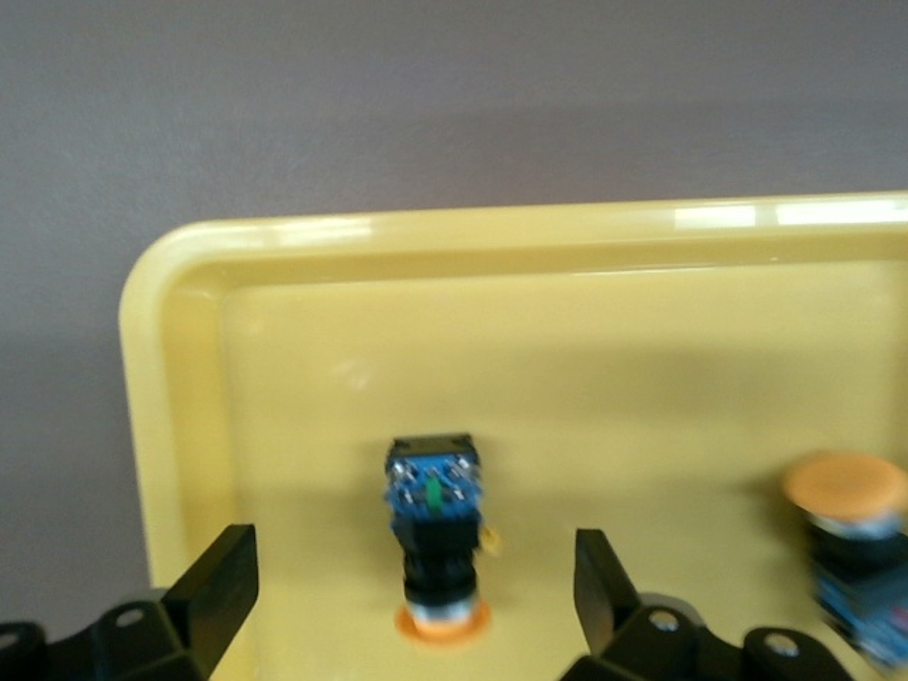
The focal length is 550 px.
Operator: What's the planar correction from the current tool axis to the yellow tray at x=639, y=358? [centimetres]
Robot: Right 8.6 centimetres / up 4.6 centimetres.
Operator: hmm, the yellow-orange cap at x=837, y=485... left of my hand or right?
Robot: Right.
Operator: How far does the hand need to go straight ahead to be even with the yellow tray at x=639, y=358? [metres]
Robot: Approx. 0.066 metres.
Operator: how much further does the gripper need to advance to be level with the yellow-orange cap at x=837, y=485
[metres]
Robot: Approx. 0.047 metres.
